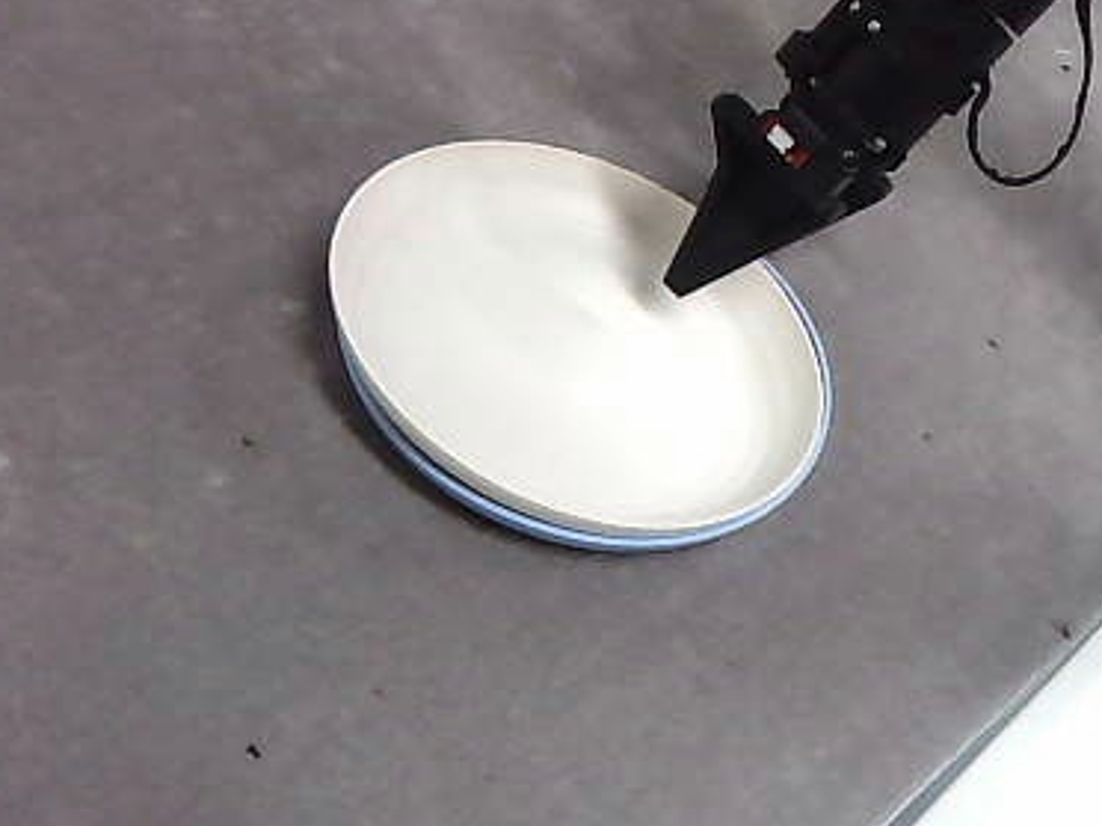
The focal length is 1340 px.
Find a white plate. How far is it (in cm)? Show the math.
Pixel: (513, 327)
Opposite edges: (340, 225), (814, 462)
Size in the image = √((814 − 340)² + (462 − 225)²) = 530 px
Physical size ≈ 20.7 cm
Depth = focal length × physical size ÷ size in the image = 1340 × 20.7 ÷ 530 = 52.3 cm
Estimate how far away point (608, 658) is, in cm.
48.9
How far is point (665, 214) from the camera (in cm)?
61.4
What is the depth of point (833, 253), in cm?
66.4
